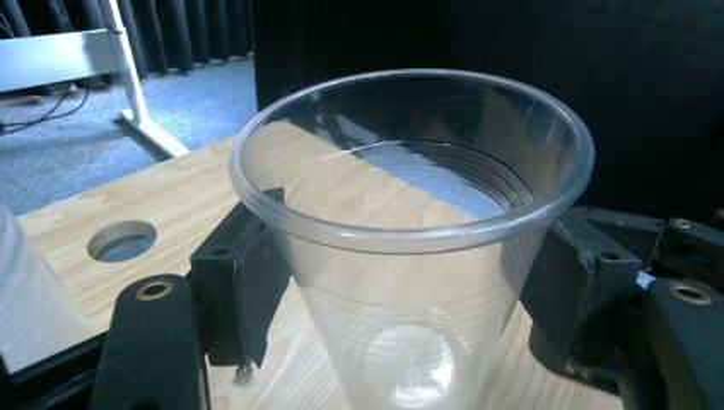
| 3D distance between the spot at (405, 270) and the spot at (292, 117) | 5.8 centimeters |
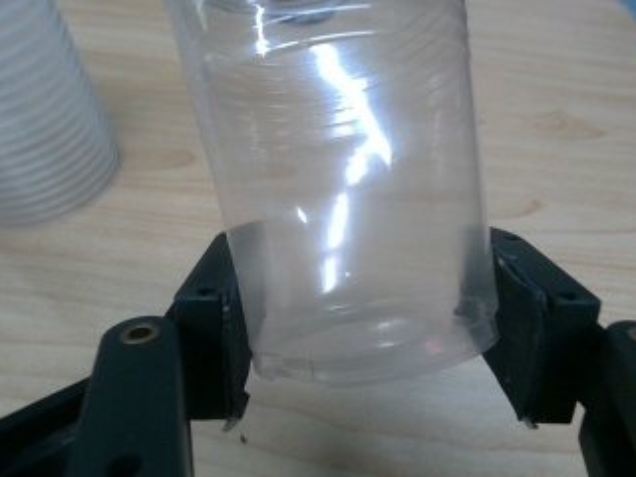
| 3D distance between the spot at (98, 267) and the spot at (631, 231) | 23.2 centimeters |
